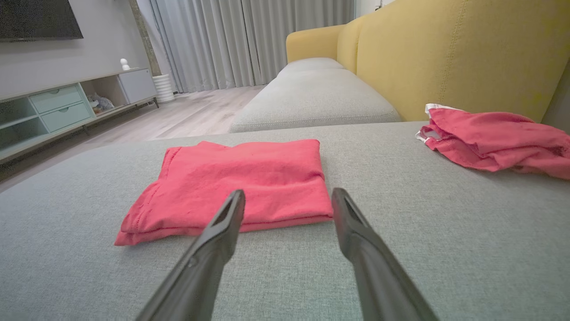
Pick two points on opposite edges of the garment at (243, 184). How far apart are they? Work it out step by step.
True size ≈ 20.7 cm
Edges: (139, 196), (323, 175)
Size in pixels = √((323 − 139)² + (196 − 175)²) = 185 px
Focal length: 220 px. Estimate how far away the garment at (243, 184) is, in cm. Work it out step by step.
Distance = focal length × true size ÷ size in pixels = 220 × 20.7 ÷ 185 = 24.6 cm
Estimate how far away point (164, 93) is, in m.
3.04
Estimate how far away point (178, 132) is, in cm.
181.3
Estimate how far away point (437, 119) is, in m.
0.33
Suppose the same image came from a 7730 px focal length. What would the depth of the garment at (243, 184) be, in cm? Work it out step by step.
Distance = focal length × true size ÷ size in pixels = 7730 × 20.7 ÷ 185 = 864.9 cm
